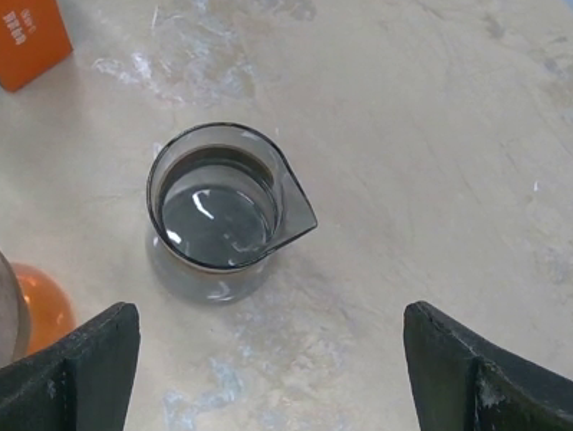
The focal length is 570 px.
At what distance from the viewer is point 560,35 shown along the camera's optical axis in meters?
0.48

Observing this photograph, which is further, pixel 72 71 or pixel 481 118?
pixel 481 118

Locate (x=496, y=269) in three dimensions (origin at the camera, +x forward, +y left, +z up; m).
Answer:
(0.425, -0.158, -0.041)

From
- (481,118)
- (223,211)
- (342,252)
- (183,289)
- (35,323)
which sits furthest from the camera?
(481,118)

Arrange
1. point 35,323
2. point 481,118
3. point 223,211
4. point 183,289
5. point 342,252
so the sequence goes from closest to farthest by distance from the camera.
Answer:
point 223,211, point 35,323, point 183,289, point 342,252, point 481,118

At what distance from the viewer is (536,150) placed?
0.45 meters

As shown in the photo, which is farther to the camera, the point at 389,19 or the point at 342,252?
the point at 389,19

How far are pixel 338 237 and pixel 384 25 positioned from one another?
0.18 metres

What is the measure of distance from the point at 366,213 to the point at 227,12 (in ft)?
0.60

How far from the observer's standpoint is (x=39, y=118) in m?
0.39

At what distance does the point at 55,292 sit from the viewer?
36.3 centimetres

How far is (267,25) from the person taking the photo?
0.44 meters

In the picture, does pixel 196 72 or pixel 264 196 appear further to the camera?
pixel 196 72

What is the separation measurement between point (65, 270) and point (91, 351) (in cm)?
28.4

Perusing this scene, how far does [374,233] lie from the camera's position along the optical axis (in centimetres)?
41.5

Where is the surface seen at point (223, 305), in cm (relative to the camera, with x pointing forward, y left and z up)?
(38.4, 4.4, -6.2)

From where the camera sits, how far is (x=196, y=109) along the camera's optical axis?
16.25 inches

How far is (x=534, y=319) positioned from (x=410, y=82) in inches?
8.05

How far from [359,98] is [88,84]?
0.20 m

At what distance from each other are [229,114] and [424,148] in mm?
150

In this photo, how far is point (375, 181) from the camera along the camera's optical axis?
424mm

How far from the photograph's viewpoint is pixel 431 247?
42.1cm

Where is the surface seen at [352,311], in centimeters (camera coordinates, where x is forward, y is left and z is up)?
(39.9, -4.7, -6.8)
